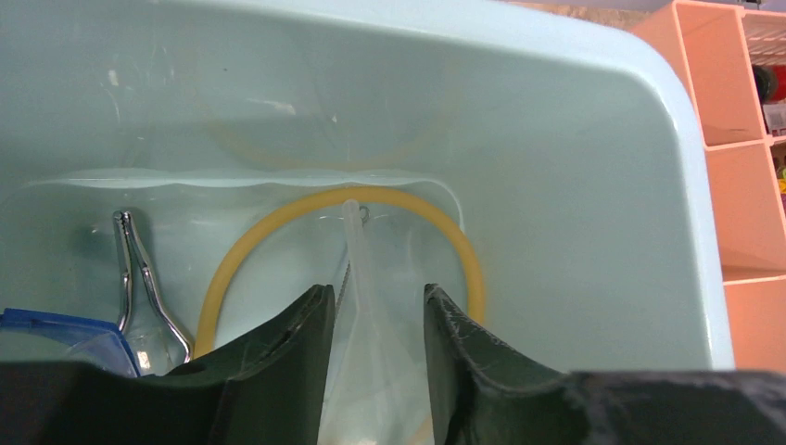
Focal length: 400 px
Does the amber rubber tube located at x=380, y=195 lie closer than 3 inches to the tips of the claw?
yes
